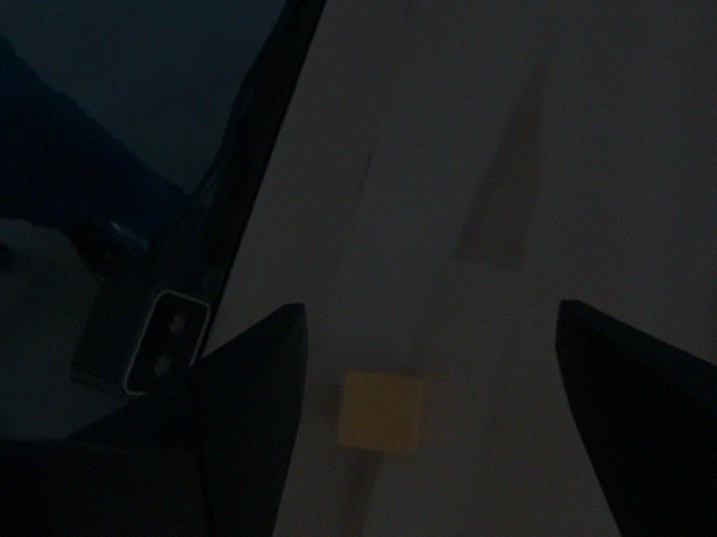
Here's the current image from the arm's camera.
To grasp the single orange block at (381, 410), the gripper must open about 32 mm.
